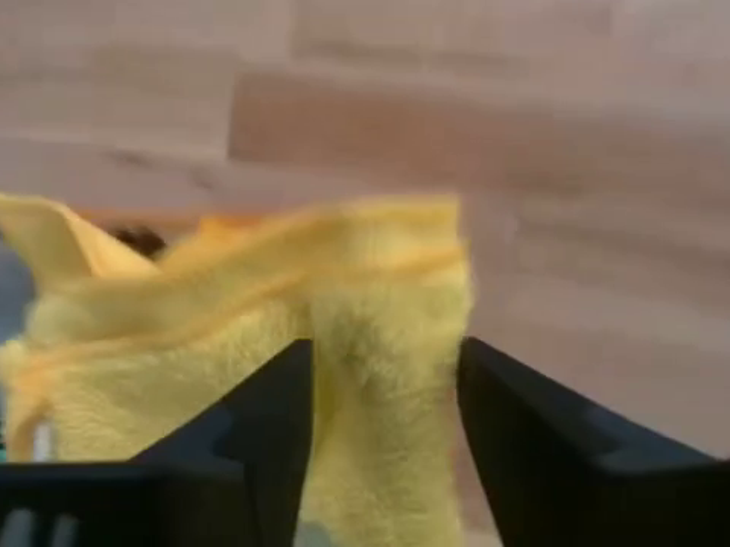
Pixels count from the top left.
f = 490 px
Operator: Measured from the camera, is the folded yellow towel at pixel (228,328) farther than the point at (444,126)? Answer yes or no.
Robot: No
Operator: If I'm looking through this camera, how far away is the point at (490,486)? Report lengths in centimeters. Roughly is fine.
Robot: 9
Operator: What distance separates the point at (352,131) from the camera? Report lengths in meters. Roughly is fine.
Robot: 0.20
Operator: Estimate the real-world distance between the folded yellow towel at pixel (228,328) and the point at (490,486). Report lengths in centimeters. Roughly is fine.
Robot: 6
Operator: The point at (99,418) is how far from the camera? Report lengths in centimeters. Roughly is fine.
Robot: 11
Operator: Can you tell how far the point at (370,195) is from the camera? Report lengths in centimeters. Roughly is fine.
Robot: 20
